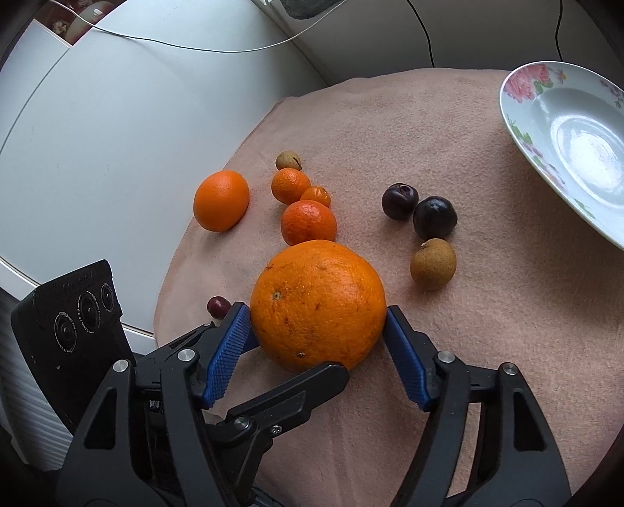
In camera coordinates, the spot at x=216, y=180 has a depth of 0.251 m.
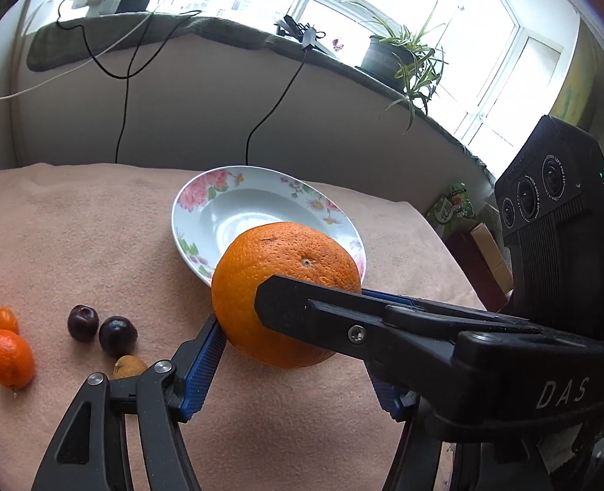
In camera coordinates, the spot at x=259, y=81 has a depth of 0.335 m.
